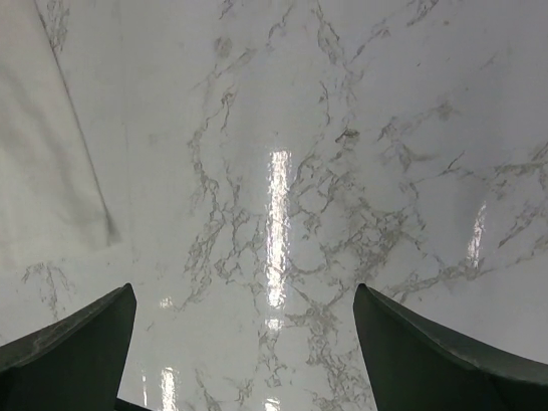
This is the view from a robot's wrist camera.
- From the tips of the fingers, how far forward along the approach axis is the cloth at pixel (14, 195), in mm? Roughly is fine. Format: JSON
- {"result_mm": 182}
- Is the cloth on the gripper's right or left side? Format: JSON
- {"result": "left"}
